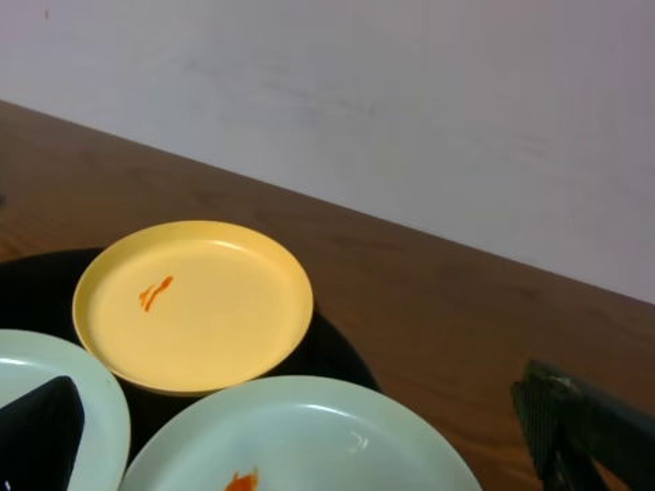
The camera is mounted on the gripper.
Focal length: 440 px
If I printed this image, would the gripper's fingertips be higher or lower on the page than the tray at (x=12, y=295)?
lower
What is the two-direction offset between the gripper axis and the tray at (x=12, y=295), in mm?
left by 220 mm, down by 112 mm
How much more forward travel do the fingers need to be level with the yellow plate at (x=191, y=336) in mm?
202 mm
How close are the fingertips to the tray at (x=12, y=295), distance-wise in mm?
336 mm
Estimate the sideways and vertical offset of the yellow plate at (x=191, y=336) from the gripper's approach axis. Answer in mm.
left by 73 mm, down by 130 mm
